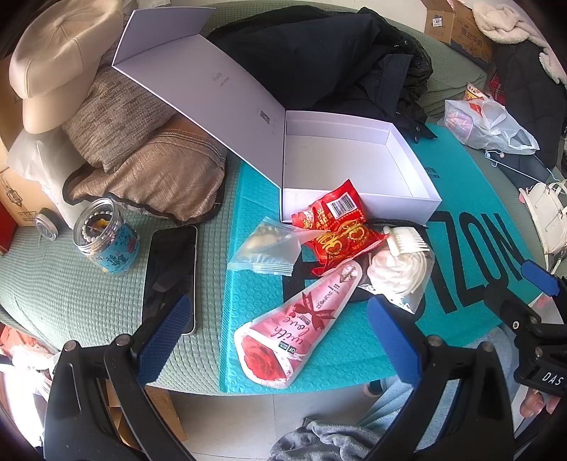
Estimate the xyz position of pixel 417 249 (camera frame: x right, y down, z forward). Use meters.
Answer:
(0.149, 0.022, 0.201)

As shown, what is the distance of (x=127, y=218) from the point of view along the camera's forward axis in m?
0.298

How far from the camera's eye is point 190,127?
31.0cm

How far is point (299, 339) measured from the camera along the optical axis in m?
0.184

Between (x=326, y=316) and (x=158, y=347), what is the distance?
164 mm

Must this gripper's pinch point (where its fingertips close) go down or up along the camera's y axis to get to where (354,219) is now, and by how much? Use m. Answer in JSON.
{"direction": "up", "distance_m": 0.047}

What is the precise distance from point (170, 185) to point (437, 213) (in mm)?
433

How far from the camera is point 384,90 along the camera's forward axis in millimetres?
351

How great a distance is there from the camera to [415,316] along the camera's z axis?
0.206 metres

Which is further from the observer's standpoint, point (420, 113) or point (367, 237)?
point (420, 113)

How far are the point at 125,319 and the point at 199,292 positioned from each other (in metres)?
0.109

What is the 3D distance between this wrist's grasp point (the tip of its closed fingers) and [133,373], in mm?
97

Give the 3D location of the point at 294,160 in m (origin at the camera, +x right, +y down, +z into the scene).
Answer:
(0.025, -0.119, 0.365)

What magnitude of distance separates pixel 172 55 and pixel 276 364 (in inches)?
13.96

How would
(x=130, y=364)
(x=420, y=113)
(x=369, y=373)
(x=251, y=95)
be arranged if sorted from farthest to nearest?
1. (x=420, y=113)
2. (x=251, y=95)
3. (x=369, y=373)
4. (x=130, y=364)

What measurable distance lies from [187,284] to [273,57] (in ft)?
1.240

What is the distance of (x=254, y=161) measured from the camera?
8.73 inches

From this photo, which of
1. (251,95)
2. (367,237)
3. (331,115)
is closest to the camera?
(367,237)

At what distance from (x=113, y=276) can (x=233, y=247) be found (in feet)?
0.603

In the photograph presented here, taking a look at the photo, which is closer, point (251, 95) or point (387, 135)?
point (251, 95)

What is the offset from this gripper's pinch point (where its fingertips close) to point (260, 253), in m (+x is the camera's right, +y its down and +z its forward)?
(-0.020, -0.009, 0.099)

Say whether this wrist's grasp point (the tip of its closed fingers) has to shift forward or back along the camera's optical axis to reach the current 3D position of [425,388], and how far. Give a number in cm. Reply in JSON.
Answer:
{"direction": "back", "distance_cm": 9.0}

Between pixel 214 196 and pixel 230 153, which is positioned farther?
pixel 230 153

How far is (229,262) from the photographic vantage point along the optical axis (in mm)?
248

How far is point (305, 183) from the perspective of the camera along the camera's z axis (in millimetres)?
331

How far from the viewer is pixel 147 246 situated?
0.267 m

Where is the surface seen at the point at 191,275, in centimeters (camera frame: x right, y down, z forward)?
(-10.5, 5.5, 24.3)
